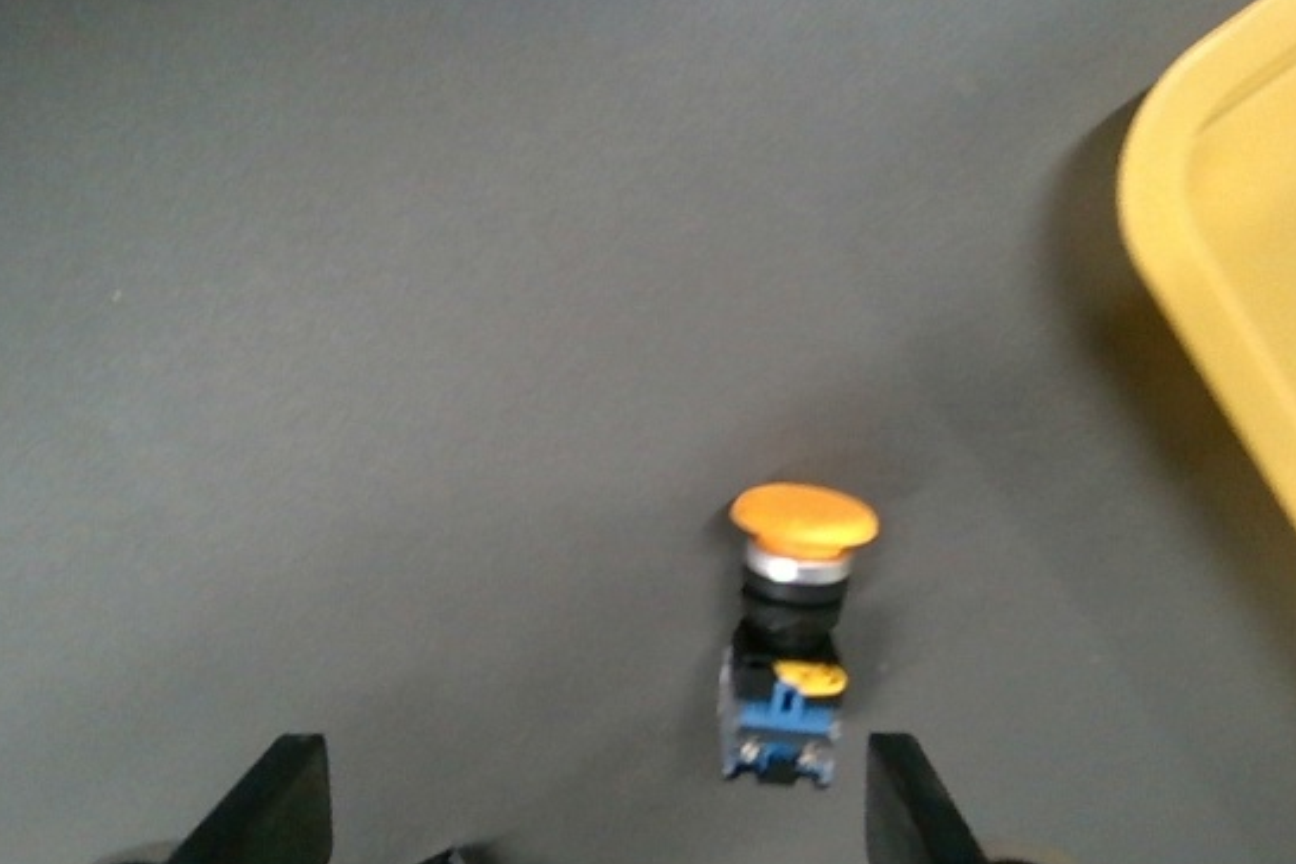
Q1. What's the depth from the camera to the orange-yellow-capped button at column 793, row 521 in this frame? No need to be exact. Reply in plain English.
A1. About 0.25 m.

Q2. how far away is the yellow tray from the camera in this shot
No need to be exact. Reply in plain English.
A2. Approximately 0.24 m.

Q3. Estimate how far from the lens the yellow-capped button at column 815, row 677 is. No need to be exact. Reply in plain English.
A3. It's roughly 0.24 m from the lens.

